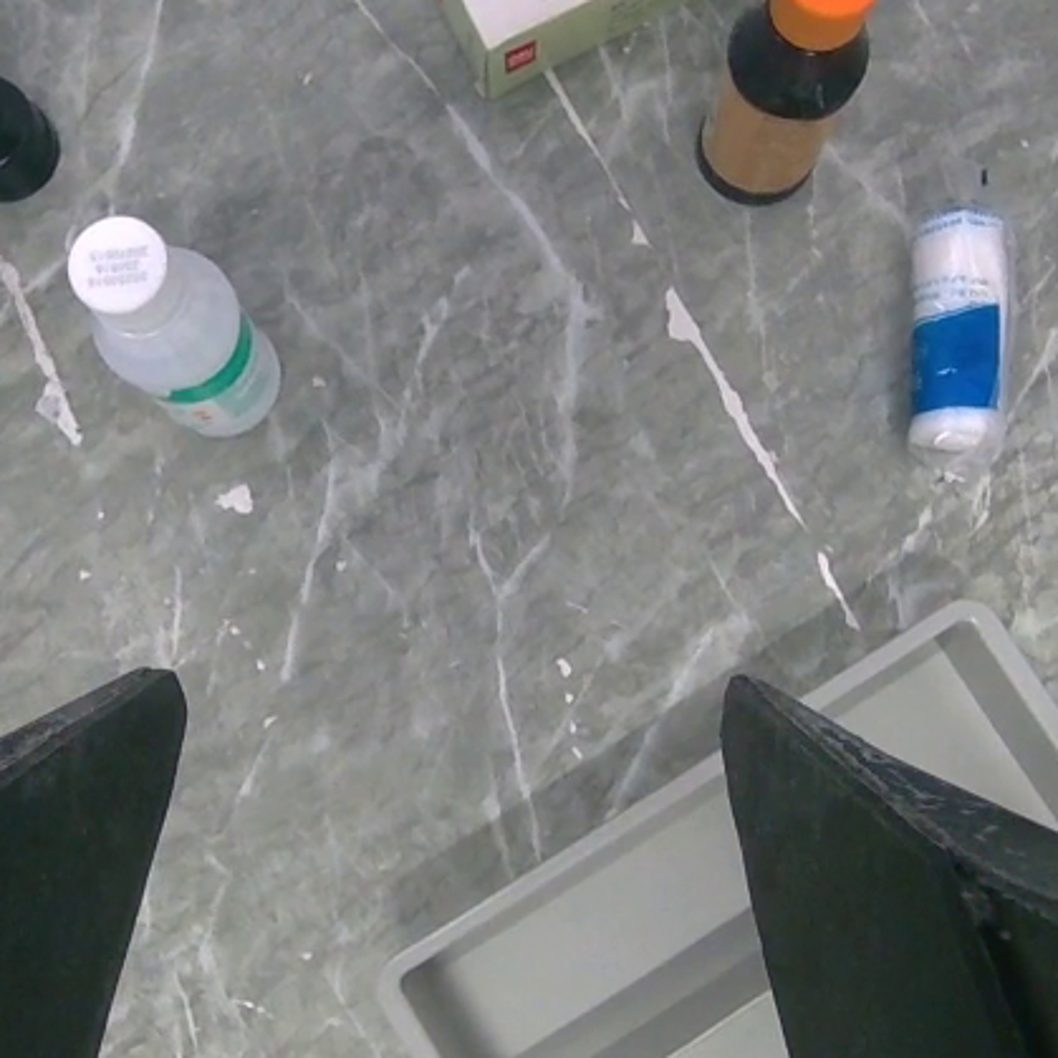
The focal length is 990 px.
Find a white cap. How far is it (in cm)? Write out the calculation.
Location: (117, 258)
Edge pixels: (69, 266), (165, 266)
Apparent span = 165 - 69 = 96 px
Actual span: about 2.7 cm
Distance from the camera = focal length * actual span / apparent span = 990 * 2.7 / 96 = 27.8 cm
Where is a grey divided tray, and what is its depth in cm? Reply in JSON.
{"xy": [587, 1021], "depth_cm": 34.5}
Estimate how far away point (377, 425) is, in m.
0.369
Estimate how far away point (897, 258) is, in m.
0.369
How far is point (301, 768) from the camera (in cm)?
35.7
